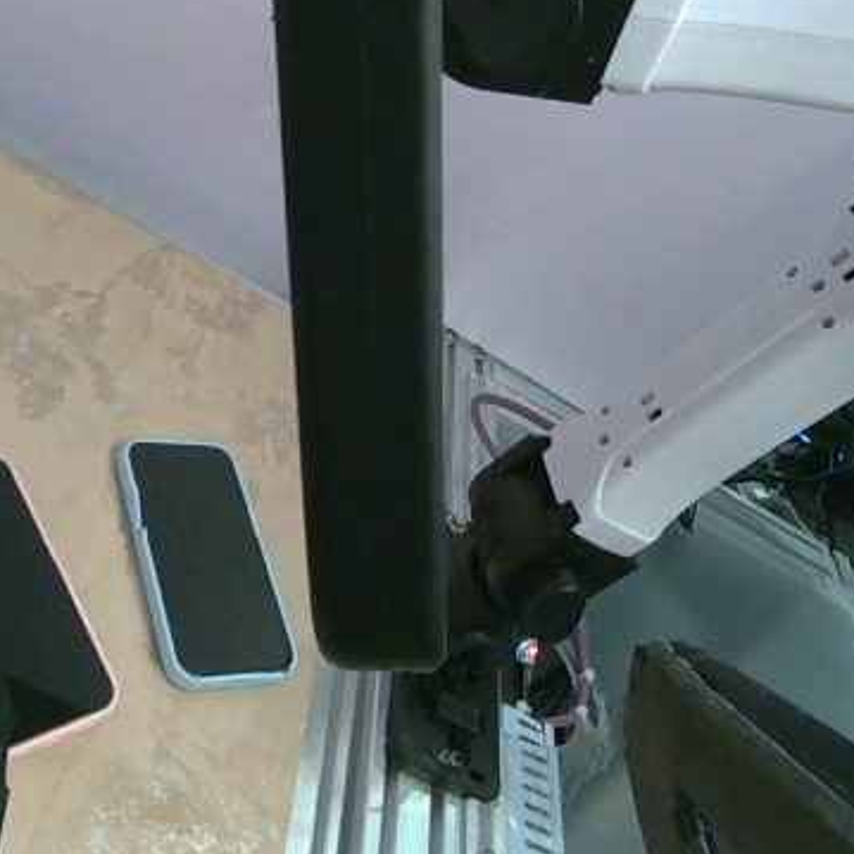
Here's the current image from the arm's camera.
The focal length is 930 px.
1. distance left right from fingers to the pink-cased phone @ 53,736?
Estimate: 11.3 cm left.
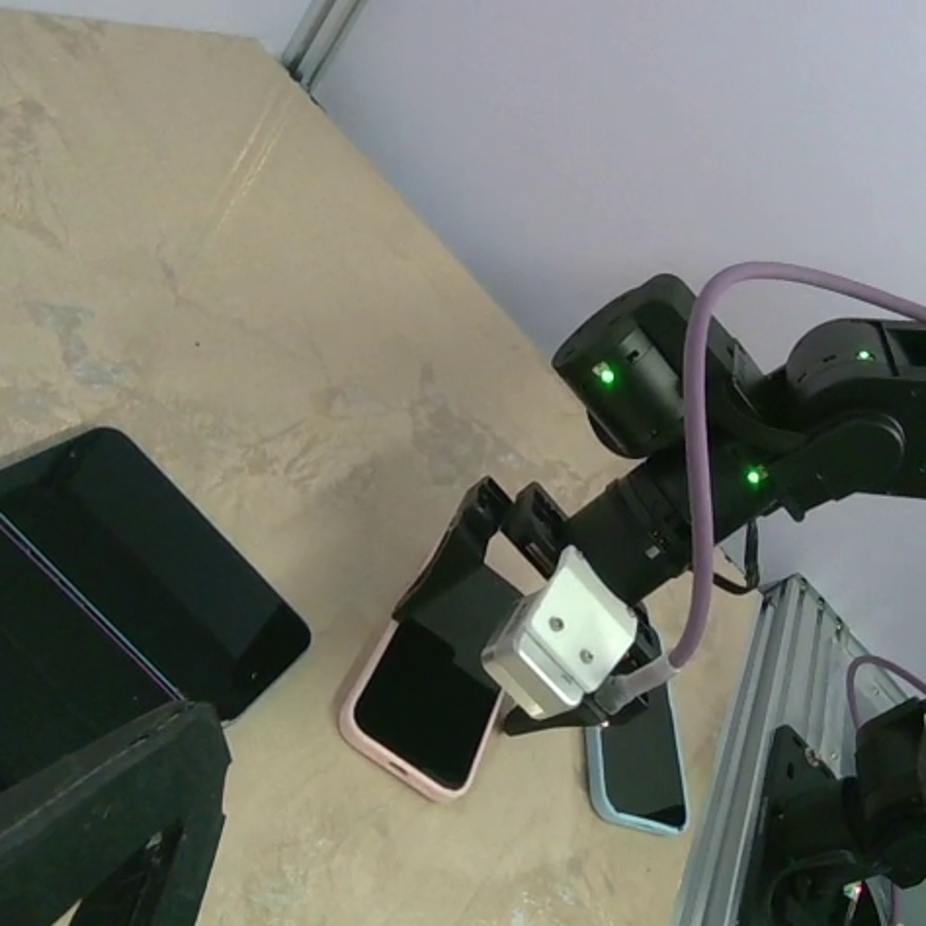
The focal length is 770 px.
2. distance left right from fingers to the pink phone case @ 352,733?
Estimate: 10.4 cm left.
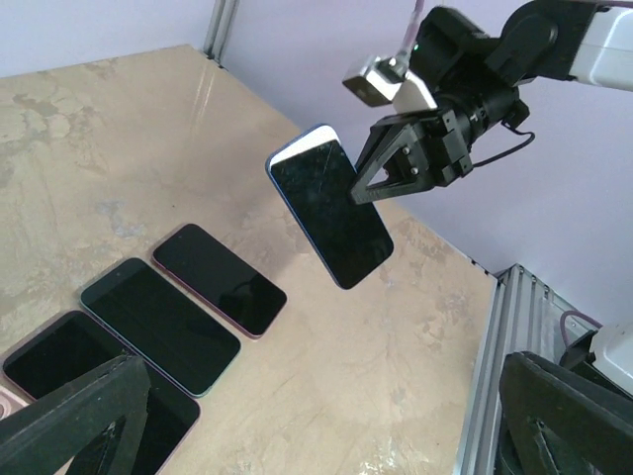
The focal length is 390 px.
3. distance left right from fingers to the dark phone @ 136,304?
Estimate: 17.4 cm left.
